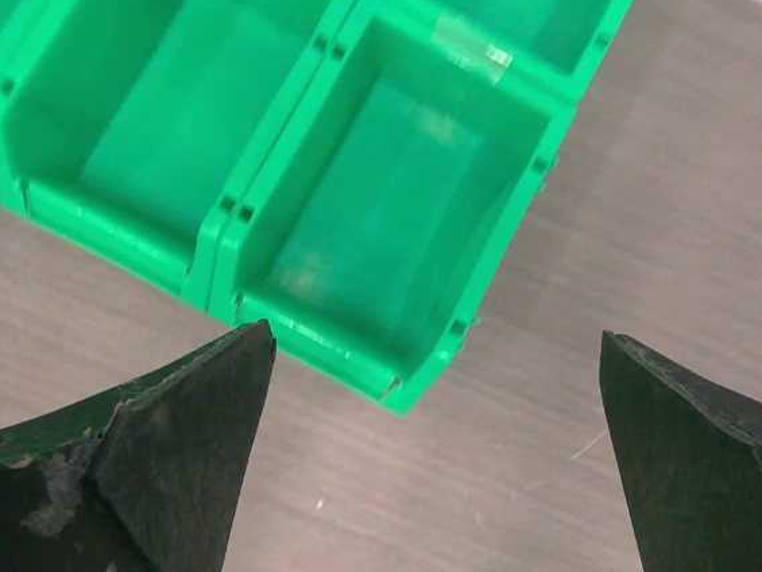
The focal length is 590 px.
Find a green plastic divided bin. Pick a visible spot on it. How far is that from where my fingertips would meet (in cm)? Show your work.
Where the fingertips would meet: at (432, 342), depth ≈ 14.9 cm
Green plastic divided bin: at (395, 186), depth ≈ 35.7 cm
Forward = object depth - fingertip depth = 35.7 - 14.9 = 20.8 cm
Right of the fingertips ≈ -2.7 cm
Down from the fingertips ≈ -7.1 cm
Straight-line distance = sqrt(forward^2 + right^2 + down^2) = sqrt(20.8^2 + (-2.7)^2 + (-7.1)^2) = 22.1 cm
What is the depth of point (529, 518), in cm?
35.5
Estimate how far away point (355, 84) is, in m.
0.315
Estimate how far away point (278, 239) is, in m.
0.329
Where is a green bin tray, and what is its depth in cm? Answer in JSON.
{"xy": [534, 3], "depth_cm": 37.0}
